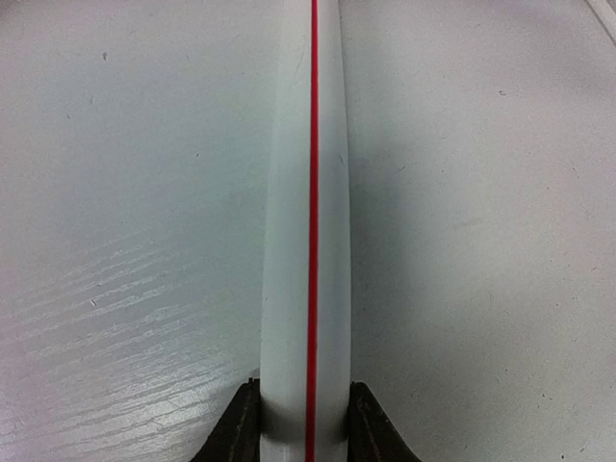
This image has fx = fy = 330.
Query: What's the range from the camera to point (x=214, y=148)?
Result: The depth is 11.0 cm.
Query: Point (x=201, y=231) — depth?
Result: 10.2 cm or so.
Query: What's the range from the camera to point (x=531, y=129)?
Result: It's about 13.5 cm away.
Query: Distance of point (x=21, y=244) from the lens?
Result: The depth is 9.2 cm.
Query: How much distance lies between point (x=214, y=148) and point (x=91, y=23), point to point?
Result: Close to 10.6 cm.
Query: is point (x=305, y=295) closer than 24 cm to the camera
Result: Yes.
